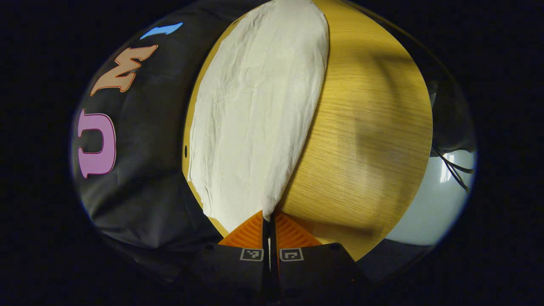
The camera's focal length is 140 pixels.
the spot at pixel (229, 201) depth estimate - 8 in.
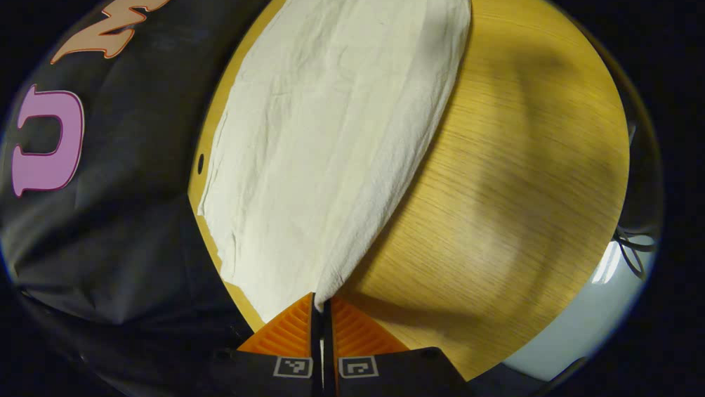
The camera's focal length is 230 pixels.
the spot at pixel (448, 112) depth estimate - 4 in.
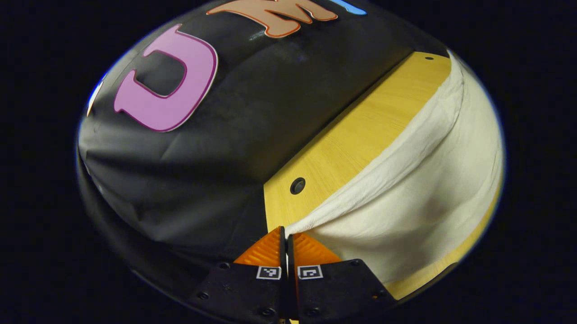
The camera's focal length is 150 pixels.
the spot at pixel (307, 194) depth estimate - 13 in.
